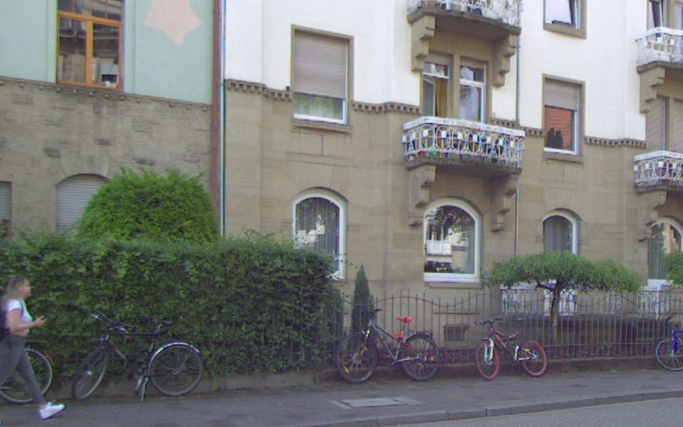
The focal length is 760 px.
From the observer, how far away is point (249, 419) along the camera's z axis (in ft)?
28.1

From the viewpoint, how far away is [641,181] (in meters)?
21.5

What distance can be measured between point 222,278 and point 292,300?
111cm

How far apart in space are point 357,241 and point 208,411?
32.7ft

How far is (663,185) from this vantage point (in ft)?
70.1

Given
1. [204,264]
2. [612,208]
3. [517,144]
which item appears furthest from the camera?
[612,208]

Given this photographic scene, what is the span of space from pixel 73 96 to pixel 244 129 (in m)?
3.45

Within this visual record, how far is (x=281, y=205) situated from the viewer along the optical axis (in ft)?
58.7

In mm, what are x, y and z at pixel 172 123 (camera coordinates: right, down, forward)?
(-3551, -1811, 16932)

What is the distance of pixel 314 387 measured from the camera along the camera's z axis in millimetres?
10829

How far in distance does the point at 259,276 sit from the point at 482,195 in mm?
10002

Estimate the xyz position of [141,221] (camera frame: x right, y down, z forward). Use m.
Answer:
(-2.90, 0.13, 11.56)

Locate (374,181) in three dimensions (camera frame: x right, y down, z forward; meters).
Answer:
(0.83, -0.75, 18.80)

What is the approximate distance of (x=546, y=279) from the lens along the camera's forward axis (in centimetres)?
1838

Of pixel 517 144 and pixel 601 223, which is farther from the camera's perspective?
pixel 601 223

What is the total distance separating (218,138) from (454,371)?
7.77m

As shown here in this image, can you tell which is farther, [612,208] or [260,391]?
[612,208]

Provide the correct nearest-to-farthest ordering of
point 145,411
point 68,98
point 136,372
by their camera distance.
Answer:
point 145,411 → point 136,372 → point 68,98

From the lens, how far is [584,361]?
1356 cm

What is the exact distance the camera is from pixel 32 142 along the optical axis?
15.8 m

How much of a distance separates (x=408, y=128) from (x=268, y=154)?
133 inches

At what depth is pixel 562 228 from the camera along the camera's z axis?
868 inches

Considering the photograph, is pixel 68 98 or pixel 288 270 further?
pixel 68 98
